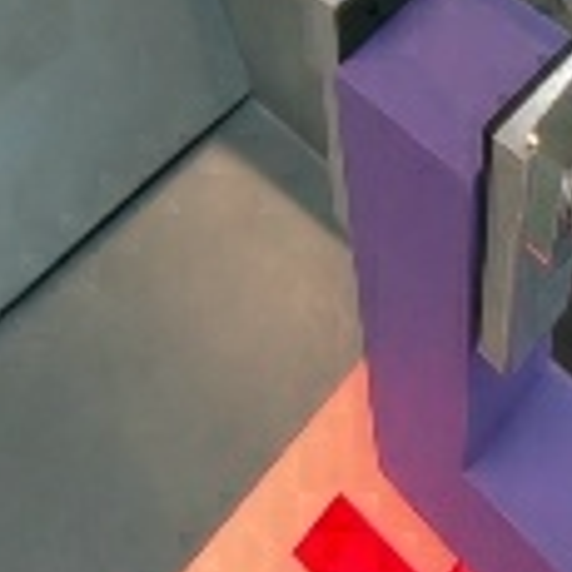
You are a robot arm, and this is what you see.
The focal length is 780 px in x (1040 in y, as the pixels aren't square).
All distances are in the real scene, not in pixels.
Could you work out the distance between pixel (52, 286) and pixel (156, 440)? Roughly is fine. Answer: ~0.12m
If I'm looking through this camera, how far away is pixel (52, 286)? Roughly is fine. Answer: ~0.53m
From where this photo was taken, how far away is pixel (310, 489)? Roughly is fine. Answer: ~0.38m
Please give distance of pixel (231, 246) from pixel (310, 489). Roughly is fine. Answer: ~0.19m
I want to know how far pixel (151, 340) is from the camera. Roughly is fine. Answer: ~0.50m
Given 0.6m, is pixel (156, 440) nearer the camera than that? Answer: Yes
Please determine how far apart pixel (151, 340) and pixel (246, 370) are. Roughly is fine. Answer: ~0.06m
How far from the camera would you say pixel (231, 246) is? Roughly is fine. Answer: ~0.54m
